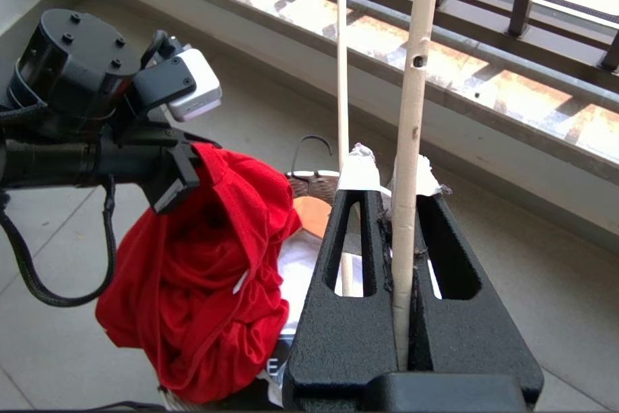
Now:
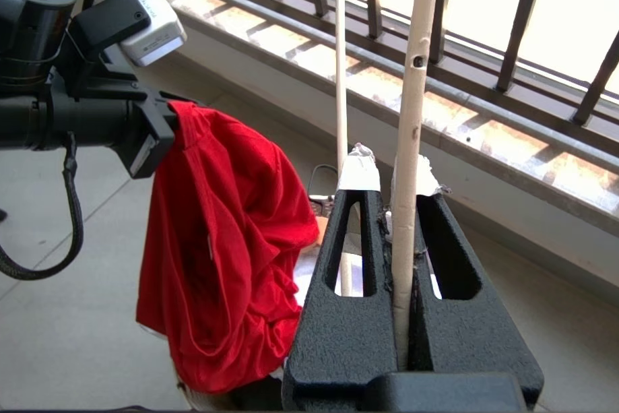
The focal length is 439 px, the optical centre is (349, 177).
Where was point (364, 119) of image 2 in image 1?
[361, 77]
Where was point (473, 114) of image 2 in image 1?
[483, 64]
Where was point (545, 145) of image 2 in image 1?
[568, 96]
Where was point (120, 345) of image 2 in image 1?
hidden
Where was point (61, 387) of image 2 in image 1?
[74, 368]
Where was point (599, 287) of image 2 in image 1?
out of view
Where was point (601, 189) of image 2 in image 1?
out of view
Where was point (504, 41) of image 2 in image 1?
out of view
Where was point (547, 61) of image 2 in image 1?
out of view
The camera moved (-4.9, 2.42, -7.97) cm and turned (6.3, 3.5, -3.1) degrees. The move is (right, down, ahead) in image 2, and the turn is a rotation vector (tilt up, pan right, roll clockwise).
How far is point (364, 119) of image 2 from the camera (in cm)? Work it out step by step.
Same point in image 1: (361, 77)
Lens distortion: small
Without the rotation = (361, 77) rotated by (-6.3, -3.5, 3.1) degrees = (338, 127)
Disparity in x = 338 - 364 = -26 px
Pixels from centre = 338 - 349 = -11 px
Depth = (focal length × move right - pixels from centre × move ahead) / disparity = (439 × (-4.9) - (-11) × (-7.97)) / (-26) = (-2151.1 - 87.67) / (-26) = -2238.77 / (-26) = 86.1 cm
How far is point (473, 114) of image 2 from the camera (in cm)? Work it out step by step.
Same point in image 1: (483, 64)
Lens distortion: small
Without the rotation = (483, 64) rotated by (-6.3, -3.5, 3.1) degrees = (456, 122)
Disparity in x = 456 - 473 = -17 px
Pixels from centre = 456 - 349 = 107 px
Depth = (focal length × move right - pixels from centre × move ahead) / disparity = (439 × (-4.9) - 107 × (-7.97)) / (-17) = (-2151.1 - (-852.79)) / (-17) = -1298.31 / (-17) = 76.4 cm
